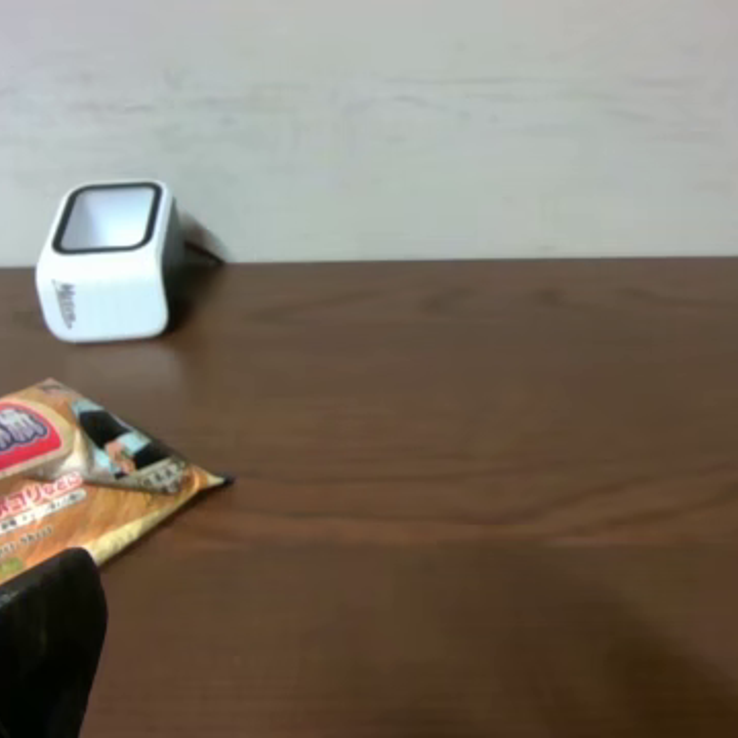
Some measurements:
so is the snack packet @ <37, 478> left of the tool tip or what yes
What distance along the pointing axis separates the jaws from the snack packet @ <37, 478> (centimeters)? 17.4 cm ahead.
